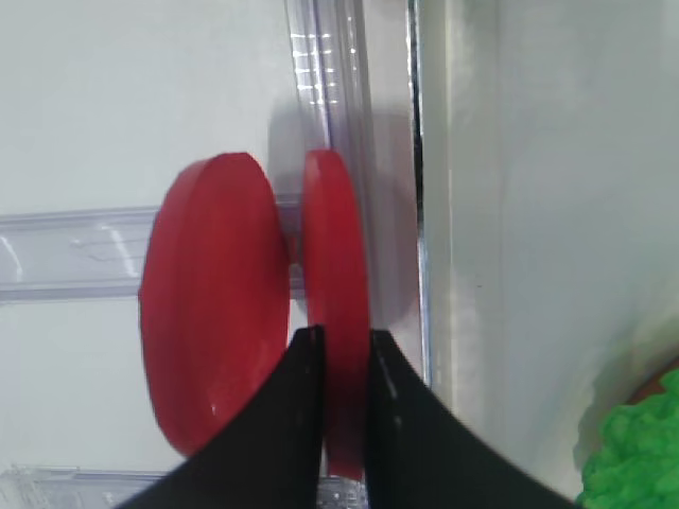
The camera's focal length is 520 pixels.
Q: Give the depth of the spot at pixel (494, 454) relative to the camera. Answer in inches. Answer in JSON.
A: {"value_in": 2.8}
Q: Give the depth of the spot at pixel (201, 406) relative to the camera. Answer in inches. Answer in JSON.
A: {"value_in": 4.2}
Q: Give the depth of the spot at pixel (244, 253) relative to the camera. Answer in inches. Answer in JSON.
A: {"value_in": 5.3}
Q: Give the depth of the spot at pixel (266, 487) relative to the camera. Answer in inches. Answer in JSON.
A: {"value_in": 2.4}
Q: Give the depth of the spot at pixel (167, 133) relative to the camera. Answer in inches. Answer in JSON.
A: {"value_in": 6.9}
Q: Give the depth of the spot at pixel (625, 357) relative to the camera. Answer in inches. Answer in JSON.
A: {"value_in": 7.2}
